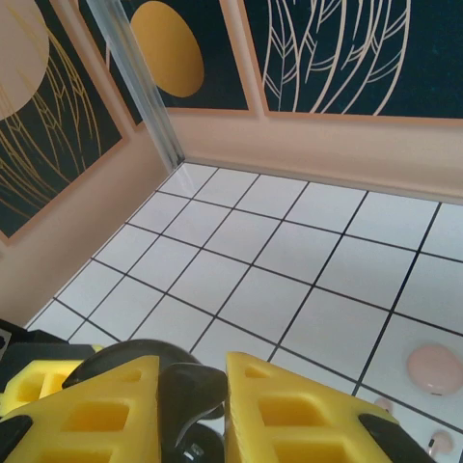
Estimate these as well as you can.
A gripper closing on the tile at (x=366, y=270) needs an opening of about 9.3 cm.
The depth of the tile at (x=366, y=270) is 50.4 cm.
